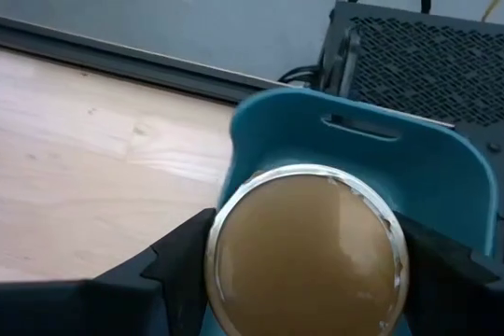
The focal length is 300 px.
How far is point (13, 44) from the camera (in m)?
0.23
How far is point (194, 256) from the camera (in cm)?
7.5
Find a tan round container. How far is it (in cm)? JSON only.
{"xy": [306, 273], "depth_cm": 8.2}
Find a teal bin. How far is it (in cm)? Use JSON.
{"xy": [414, 160], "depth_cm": 19.2}
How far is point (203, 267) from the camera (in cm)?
8.1
